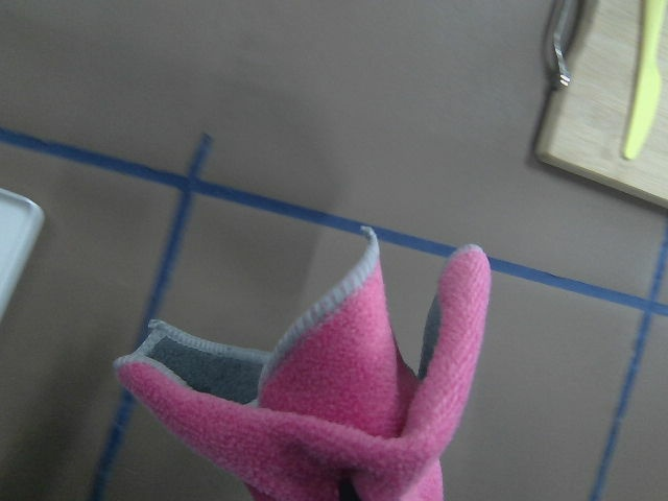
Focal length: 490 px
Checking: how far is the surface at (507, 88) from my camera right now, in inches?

about 15.2 inches

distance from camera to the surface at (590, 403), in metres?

about 0.421 metres

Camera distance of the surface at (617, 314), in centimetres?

about 42.1 centimetres

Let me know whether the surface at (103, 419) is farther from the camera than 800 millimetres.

no

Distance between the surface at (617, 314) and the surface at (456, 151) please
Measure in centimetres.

about 20.4 centimetres

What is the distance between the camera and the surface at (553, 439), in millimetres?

about 415 millimetres

